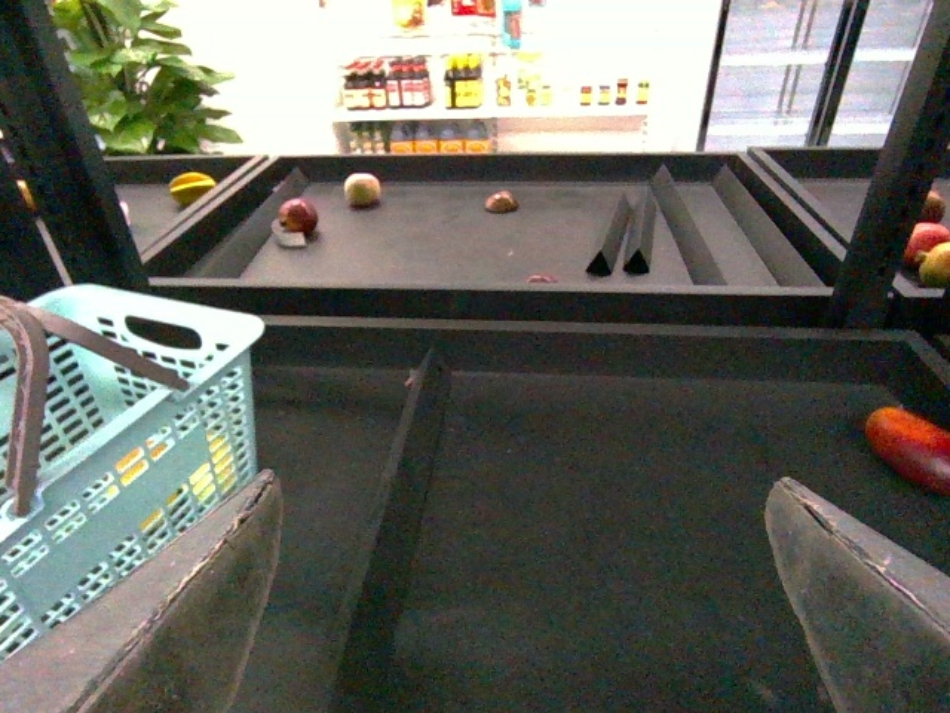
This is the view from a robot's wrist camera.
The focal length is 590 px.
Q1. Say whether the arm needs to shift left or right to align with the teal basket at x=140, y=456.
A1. left

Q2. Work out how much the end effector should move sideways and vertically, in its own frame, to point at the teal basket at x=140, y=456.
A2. 24.3 centimetres left, then 19.2 centimetres down

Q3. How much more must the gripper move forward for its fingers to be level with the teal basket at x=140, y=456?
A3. about 24.6 centimetres

